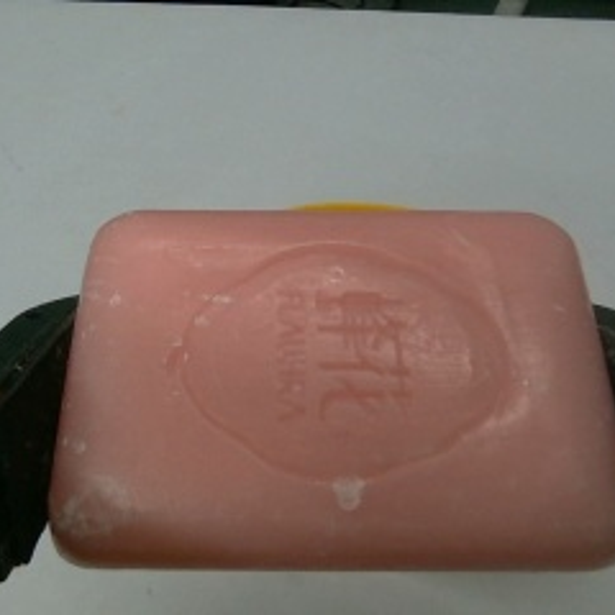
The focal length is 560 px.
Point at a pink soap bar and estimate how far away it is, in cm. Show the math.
Pixel: (339, 403)
Endpoints: (67, 390), (608, 390)
Apparent size = 608 - 67 = 541 px
Physical size ≈ 7.6 cm
Distance from the camera = focal length * physical size / apparent size = 560 * 7.6 / 541 = 7.9 cm
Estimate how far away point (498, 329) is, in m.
0.080
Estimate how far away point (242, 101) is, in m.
0.332
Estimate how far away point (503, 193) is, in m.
0.255
